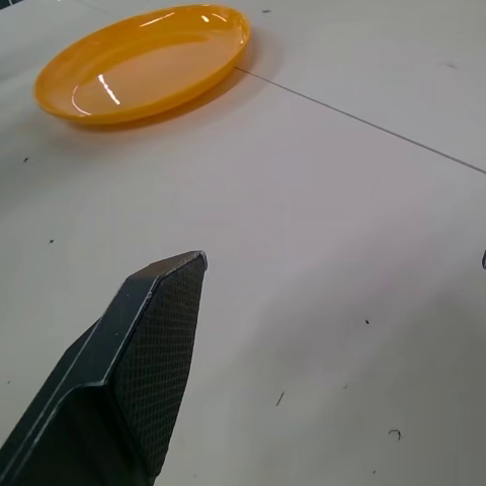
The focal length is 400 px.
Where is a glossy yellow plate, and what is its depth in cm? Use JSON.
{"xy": [152, 61], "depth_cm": 38.3}
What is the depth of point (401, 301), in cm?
16.6
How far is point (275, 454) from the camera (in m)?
0.133
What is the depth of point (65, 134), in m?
0.326
